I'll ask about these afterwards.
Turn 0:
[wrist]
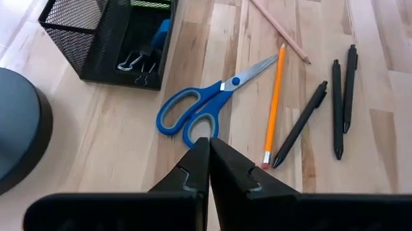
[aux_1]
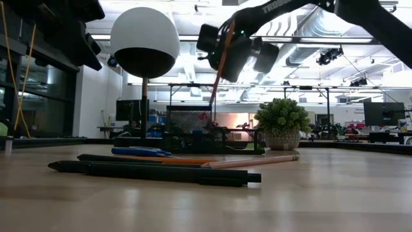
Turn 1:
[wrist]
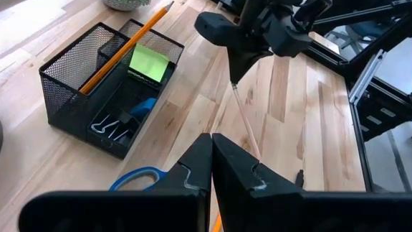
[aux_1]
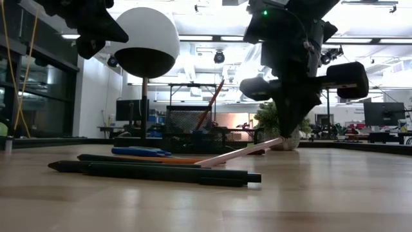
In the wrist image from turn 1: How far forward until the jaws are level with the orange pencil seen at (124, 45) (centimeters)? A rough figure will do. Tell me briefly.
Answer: The orange pencil seen at (124, 45): 18 centimetres.
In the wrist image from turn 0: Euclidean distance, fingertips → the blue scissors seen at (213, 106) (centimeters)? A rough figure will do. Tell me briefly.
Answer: Looks like 17 centimetres.
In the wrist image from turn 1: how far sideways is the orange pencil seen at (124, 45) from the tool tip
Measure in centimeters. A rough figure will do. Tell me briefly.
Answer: Probably 9 centimetres to the left.
